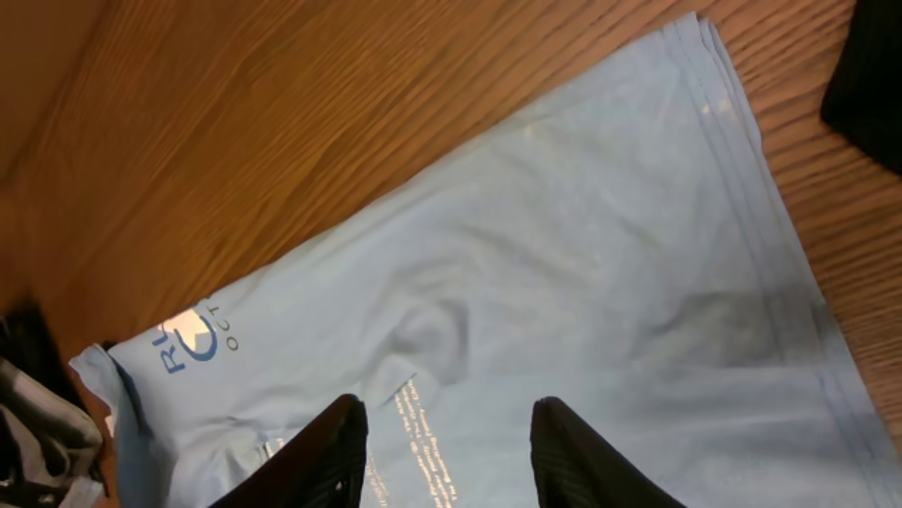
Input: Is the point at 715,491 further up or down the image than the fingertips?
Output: down
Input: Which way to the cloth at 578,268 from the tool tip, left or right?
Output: right
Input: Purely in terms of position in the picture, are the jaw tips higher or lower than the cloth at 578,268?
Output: lower
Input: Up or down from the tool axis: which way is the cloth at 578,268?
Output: down
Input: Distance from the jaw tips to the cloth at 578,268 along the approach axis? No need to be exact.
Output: approximately 0.17 metres
